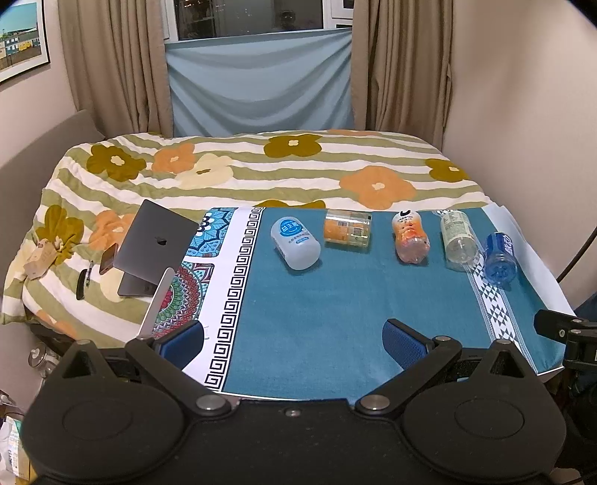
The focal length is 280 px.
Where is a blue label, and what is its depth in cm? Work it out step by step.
Location: (291, 228)
Edges: (280, 227), (302, 227)
Apparent span = 302 - 280 = 22 px
Real span ≈ 3.8 cm
Distance from the camera = focal length × real span / apparent span = 280 × 3.8 / 22 = 48.4 cm
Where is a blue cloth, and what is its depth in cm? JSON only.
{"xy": [308, 339], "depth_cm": 37.9}
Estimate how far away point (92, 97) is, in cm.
116.7
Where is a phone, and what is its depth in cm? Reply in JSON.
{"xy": [108, 254], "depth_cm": 79.4}
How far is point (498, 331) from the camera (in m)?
0.351
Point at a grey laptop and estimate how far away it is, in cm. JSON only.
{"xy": [158, 238], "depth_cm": 74.9}
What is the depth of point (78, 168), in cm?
93.7
